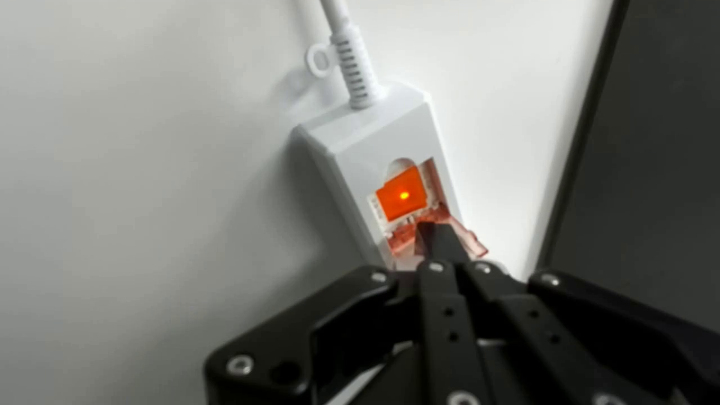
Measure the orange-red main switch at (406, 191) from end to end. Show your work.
Real span ≈ 2.1 cm
Edges: (380, 202), (422, 185)
Span in pixels = √((422 - 380)² + (202 - 185)²) = 45 px
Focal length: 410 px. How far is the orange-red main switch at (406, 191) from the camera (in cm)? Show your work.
Distance = focal length × real span / span in pixels = 410 × 2.1 / 45 = 19.1 cm
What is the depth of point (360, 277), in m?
0.119
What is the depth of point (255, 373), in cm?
8.3
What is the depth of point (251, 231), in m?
0.208
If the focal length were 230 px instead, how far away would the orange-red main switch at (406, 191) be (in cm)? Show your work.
Distance = focal length × real span / span in pixels = 230 × 2.1 / 45 = 10.7 cm
